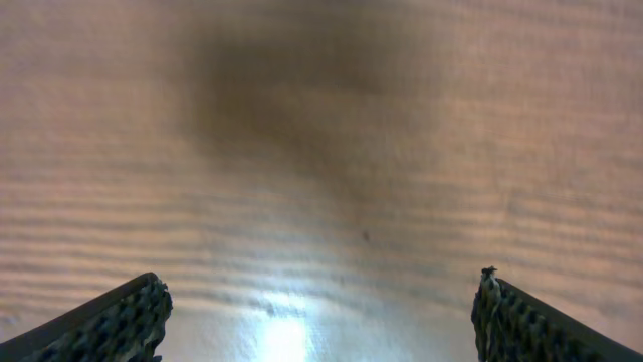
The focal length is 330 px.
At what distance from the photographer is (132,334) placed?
0.082 metres

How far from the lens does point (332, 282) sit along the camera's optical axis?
209 millimetres

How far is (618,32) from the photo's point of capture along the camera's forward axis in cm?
21.4

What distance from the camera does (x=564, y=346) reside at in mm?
65

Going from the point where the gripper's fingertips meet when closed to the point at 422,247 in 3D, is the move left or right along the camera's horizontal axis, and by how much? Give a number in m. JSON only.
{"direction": "right", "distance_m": 0.065}

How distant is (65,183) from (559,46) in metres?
0.327

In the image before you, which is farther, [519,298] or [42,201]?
[42,201]

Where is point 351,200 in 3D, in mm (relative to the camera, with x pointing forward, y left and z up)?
(208, -17, -12)

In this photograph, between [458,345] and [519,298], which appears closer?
[519,298]

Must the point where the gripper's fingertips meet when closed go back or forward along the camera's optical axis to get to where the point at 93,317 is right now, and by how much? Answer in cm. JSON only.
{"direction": "back", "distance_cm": 2.7}

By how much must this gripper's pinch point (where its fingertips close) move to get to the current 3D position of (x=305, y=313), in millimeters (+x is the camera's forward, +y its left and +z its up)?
(113, 10, -51)

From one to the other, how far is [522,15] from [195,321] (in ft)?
0.948

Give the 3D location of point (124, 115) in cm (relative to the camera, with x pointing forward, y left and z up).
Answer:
(20.0, 12.3, 4.1)

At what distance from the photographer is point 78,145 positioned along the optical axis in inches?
7.84

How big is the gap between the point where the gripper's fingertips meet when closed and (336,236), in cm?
11.4

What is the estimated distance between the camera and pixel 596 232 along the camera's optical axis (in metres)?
0.217

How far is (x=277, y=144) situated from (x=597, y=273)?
230 mm

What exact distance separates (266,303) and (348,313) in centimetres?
5.3

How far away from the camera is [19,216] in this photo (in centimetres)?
19.8

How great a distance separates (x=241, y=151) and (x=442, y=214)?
0.442 ft

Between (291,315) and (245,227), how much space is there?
63 millimetres

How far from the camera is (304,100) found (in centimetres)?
20.5

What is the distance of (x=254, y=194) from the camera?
0.205 meters

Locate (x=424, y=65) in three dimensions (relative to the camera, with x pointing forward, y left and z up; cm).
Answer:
(20.8, -6.5, 7.4)
